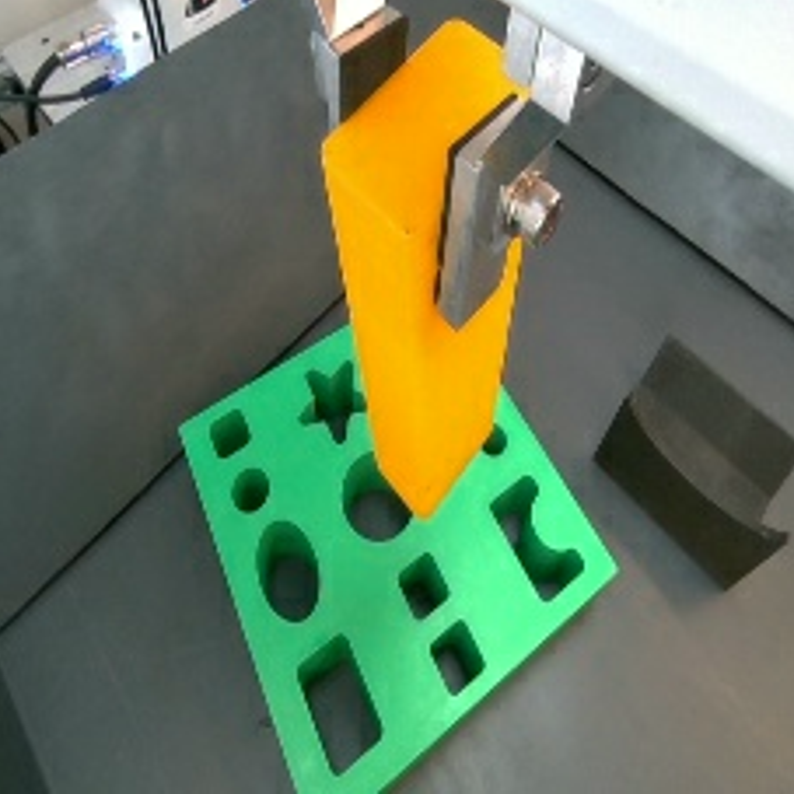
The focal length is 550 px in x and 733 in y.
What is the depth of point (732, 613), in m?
0.401
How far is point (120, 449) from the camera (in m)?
0.422
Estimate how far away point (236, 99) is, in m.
0.457
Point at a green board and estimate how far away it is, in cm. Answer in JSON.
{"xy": [372, 627], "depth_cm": 34.7}
